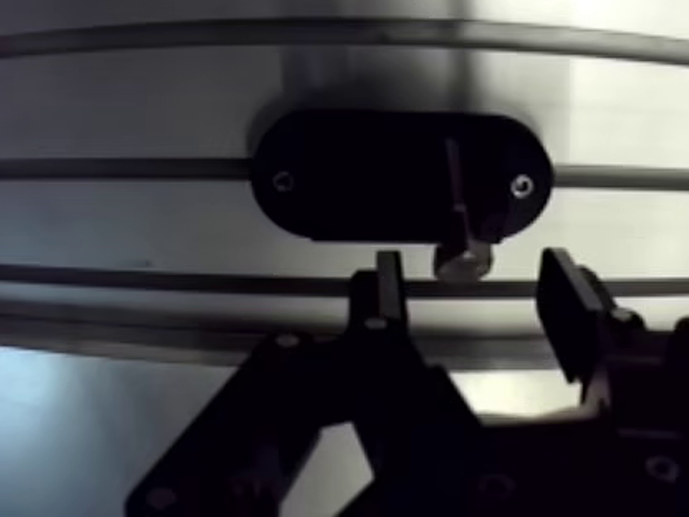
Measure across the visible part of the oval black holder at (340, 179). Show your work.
Actual size ≈ 10.4 cm
Edges: (250, 179), (549, 189)
Size in the image = √((549 − 250)² + (189 − 179)²) = 299 px
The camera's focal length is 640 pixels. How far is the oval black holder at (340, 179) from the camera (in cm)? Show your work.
Distance = focal length × actual size / size in the image = 640 × 10.4 / 299 = 22.3 cm
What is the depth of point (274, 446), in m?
0.110
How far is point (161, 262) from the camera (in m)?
0.243
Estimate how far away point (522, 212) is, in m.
0.219
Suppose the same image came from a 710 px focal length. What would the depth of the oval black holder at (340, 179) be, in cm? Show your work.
Distance = focal length × actual size / size in the image = 710 × 10.4 / 299 = 24.7 cm
